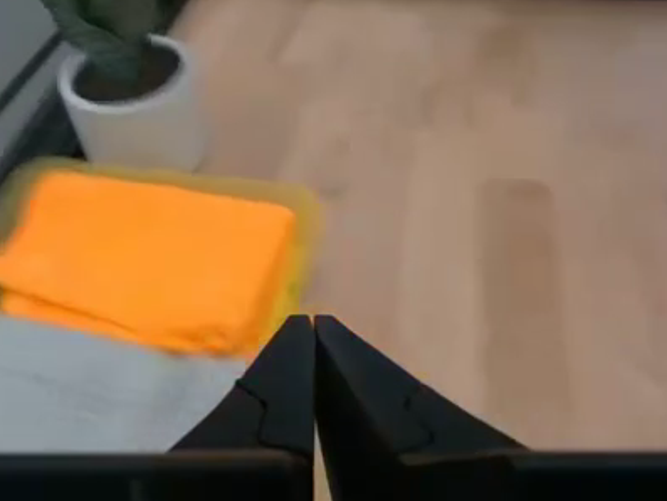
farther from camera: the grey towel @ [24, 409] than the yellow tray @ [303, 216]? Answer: no
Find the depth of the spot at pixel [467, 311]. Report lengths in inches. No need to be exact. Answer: 14 in
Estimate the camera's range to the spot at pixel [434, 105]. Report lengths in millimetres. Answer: 473 mm
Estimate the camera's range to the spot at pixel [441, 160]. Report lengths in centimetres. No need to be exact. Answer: 43 cm
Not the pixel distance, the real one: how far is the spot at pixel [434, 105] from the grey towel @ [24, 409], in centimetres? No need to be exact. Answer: 38 cm
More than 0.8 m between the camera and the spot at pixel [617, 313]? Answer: no
